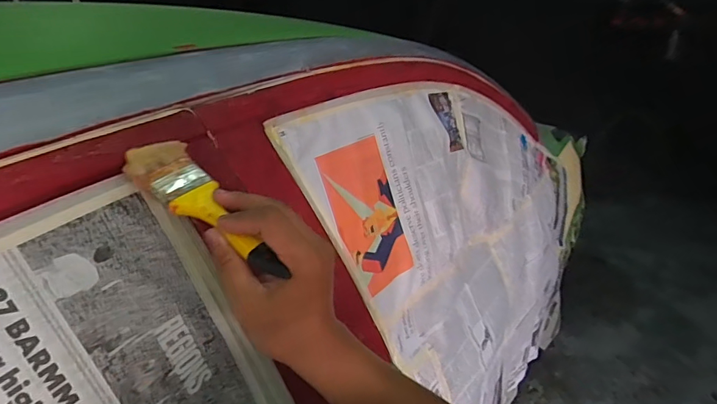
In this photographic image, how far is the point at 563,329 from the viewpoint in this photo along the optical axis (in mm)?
2327

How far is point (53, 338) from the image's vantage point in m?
0.326

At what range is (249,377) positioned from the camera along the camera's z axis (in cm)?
44.7

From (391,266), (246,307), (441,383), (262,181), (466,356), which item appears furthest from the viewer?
(466,356)

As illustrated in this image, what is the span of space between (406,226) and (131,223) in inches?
16.17

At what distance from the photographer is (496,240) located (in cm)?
100.0

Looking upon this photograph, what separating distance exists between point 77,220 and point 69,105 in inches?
3.70

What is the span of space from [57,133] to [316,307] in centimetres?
24.2

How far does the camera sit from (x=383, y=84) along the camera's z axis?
703 mm

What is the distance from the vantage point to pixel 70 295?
33.8 cm

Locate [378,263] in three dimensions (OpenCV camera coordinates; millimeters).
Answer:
(29, 88, 631)

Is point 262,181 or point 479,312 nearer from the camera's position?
point 262,181

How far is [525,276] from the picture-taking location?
115.5cm

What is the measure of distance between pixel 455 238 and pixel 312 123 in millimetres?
378

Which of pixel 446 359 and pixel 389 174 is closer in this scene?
pixel 389 174

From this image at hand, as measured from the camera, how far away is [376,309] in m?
0.622

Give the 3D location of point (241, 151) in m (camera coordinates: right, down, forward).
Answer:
(-0.123, -0.054, 0.467)

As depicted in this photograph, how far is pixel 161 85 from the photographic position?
42.4cm

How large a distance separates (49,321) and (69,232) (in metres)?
0.067

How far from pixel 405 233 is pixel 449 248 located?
132mm

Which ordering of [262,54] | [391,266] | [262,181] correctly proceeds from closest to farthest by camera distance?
[262,181] → [262,54] → [391,266]

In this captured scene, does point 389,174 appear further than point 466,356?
No

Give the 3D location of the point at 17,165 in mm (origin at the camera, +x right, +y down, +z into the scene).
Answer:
(-248, -26, 323)
